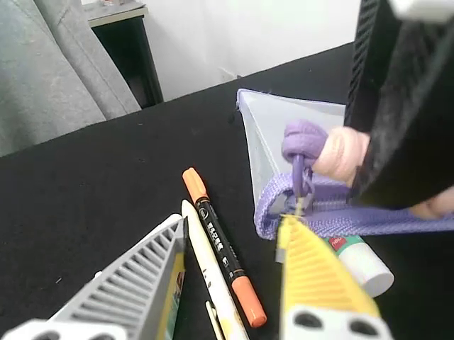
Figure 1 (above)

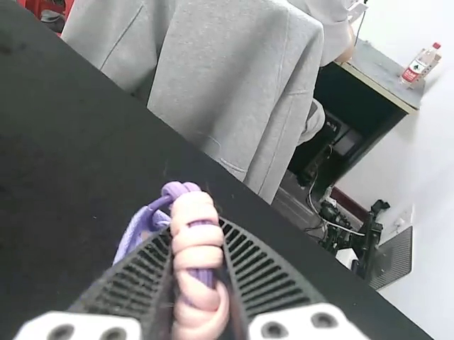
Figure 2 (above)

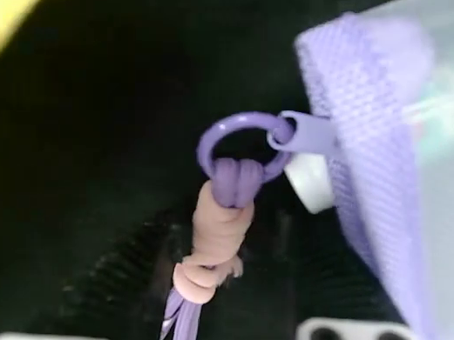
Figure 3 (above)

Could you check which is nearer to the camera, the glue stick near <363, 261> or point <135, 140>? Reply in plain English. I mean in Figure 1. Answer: I'd say the glue stick near <363, 261>.
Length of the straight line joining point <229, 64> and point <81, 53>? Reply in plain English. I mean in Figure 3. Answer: My estimate is 4.0 cm.
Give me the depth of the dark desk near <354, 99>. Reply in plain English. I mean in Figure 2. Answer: The camera is 150.6 cm from the dark desk near <354, 99>.
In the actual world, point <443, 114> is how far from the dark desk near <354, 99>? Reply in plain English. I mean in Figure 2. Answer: Approximately 37.0 cm.
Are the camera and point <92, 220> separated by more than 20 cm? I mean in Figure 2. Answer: Yes
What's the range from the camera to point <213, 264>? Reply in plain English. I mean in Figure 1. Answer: The depth is 19.7 cm.
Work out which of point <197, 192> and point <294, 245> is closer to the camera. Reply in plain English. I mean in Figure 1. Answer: Point <294, 245> is nearer the lens.
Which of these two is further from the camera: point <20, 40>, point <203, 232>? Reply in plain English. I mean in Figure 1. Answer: Probably point <20, 40>.
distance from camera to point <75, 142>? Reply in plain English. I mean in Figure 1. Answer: Roughly 36.7 cm from the viewpoint.
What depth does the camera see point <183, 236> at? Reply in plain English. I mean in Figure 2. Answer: 11.1 cm, roughly.
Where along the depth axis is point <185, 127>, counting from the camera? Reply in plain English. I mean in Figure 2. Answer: The depth is 73.6 cm.
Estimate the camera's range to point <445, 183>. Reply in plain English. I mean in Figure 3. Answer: Close to 11.2 cm.
